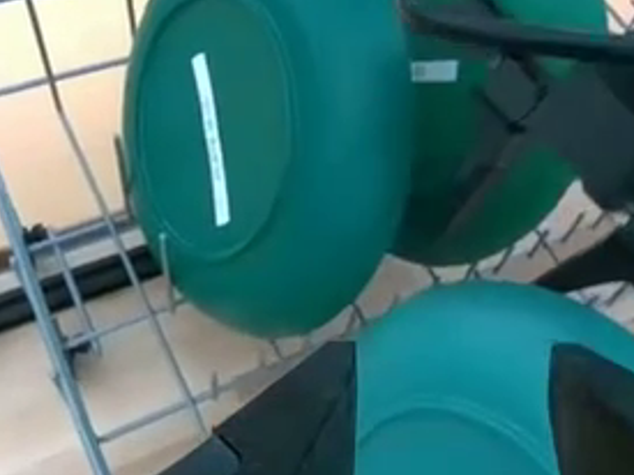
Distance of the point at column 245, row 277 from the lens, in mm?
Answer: approx. 414 mm
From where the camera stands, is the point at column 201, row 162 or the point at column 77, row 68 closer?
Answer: the point at column 201, row 162
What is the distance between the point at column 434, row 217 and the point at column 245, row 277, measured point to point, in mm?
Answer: approx. 117 mm
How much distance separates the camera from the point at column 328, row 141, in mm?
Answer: approx. 368 mm
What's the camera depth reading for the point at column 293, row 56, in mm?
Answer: approx. 374 mm
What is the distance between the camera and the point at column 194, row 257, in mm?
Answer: approx. 444 mm
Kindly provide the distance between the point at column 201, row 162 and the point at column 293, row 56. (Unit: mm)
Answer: approx. 97 mm
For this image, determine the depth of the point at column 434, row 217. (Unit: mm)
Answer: approx. 442 mm
